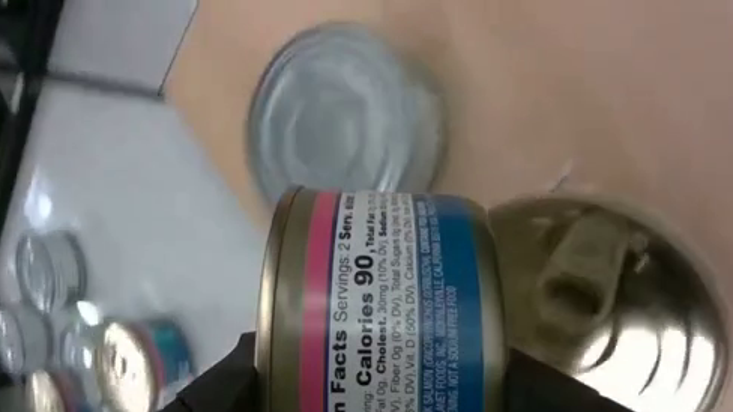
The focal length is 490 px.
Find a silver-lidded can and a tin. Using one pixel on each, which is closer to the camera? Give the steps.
Silver-lidded can: at (344, 121), depth: about 20.4 cm
Tin: at (382, 351), depth: about 7.9 cm
Comparison: 7.9 < 20.4
Closer to the camera: tin
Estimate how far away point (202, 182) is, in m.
0.375
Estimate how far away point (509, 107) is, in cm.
18.8
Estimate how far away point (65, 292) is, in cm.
53.2
